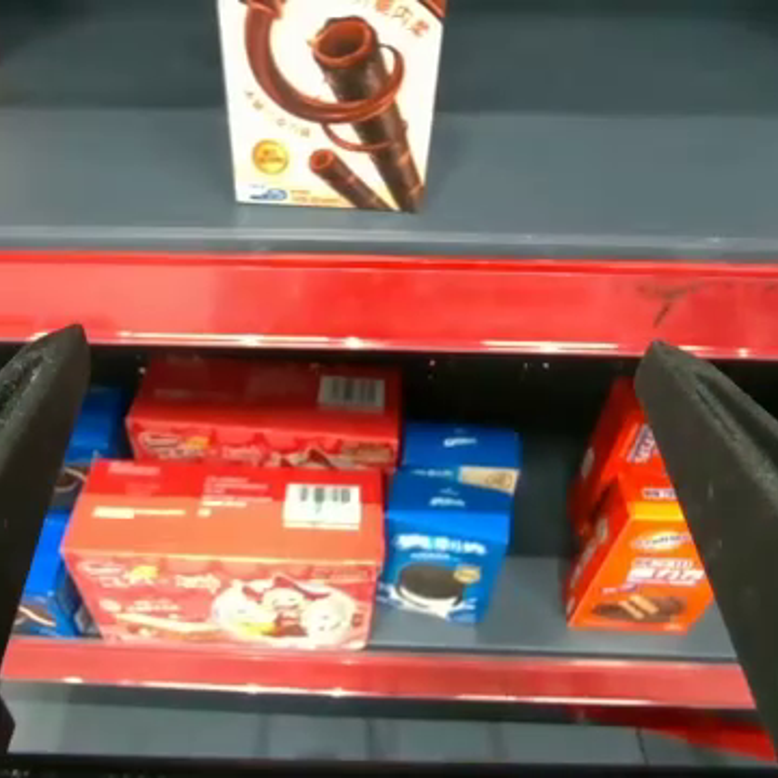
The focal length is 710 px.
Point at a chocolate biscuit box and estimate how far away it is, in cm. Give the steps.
Position in the image: (333, 61)
Edges: (227, 105), (433, 105)
Apparent size = 433 - 227 = 206 px
Physical size: about 8.3 cm
Distance from the camera = focal length * physical size / apparent size = 710 * 8.3 / 206 = 28.6 cm
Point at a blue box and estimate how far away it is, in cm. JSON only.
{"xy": [448, 517], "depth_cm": 53.2}
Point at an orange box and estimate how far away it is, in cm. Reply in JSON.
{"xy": [636, 584], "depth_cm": 55.7}
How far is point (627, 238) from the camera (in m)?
0.300
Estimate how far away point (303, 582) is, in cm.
50.6
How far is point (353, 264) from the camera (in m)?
0.284
